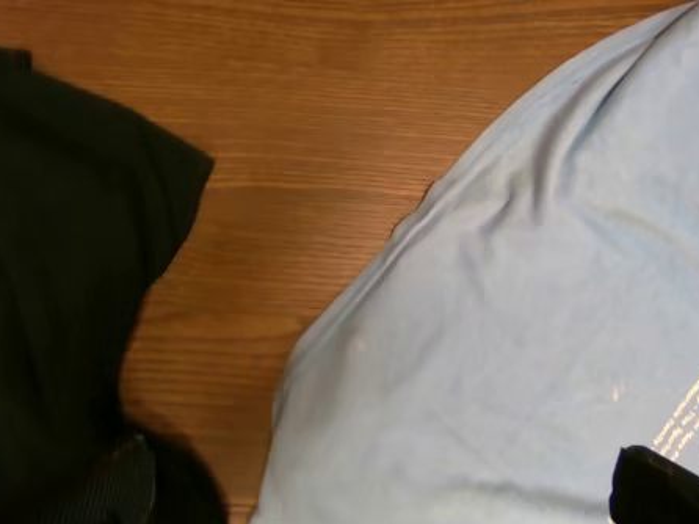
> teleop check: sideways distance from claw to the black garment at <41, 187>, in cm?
Looks like 22.1 cm to the left.
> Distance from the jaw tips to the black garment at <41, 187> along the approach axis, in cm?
Around 24.7 cm to go.
